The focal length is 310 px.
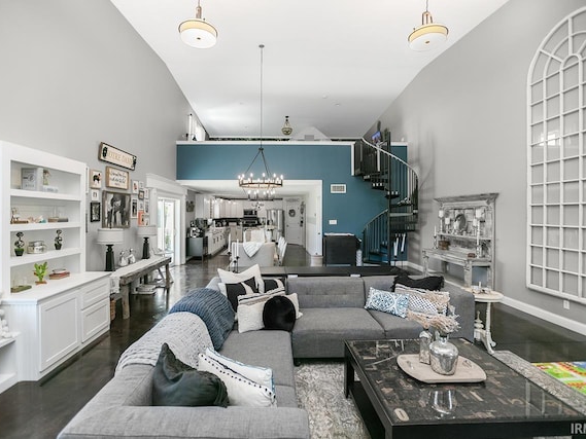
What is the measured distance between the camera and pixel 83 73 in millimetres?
4100

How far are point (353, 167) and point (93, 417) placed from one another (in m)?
8.02

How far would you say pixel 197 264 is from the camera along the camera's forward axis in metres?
8.58

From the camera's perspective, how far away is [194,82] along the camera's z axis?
7.75 metres

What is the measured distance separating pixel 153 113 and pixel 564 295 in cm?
757

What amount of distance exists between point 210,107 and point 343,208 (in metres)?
5.10

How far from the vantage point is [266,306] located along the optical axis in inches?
114

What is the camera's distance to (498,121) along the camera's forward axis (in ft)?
17.3

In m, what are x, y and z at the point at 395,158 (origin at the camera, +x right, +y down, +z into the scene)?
(2.54, -1.51, 7.78)

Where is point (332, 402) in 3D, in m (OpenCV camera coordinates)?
(0.29, 1.40, 2.37)

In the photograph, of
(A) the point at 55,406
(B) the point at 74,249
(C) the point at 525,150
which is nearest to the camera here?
(A) the point at 55,406

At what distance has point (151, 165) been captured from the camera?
21.3 feet

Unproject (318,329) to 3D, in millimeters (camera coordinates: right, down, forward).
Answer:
(239, 1042, 2934)

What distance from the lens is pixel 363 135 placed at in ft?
42.0

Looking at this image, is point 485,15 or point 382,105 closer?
point 485,15

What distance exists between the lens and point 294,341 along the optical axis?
9.50ft

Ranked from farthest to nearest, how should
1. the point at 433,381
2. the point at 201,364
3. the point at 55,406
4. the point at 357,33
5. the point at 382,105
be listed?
the point at 382,105 → the point at 357,33 → the point at 55,406 → the point at 433,381 → the point at 201,364

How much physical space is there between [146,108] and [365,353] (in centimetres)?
607

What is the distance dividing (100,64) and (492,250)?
6843mm

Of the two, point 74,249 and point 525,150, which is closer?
point 74,249

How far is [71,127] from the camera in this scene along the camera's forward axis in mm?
3871

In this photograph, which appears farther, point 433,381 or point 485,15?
point 485,15

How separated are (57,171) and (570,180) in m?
6.30
